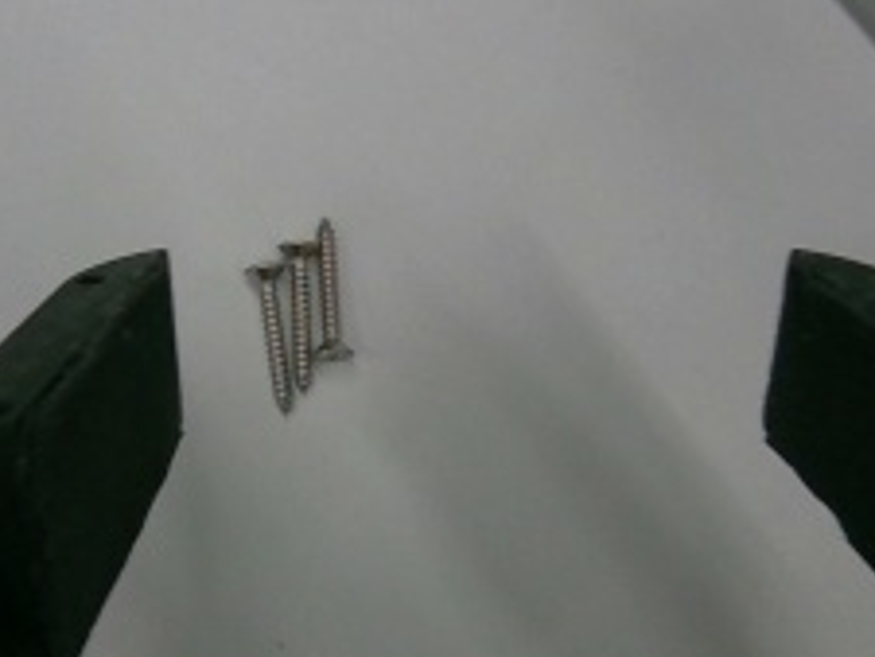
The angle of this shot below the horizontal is 80°.
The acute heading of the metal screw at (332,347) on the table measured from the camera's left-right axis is 89°.
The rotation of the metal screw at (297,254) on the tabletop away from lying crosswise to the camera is 89°.
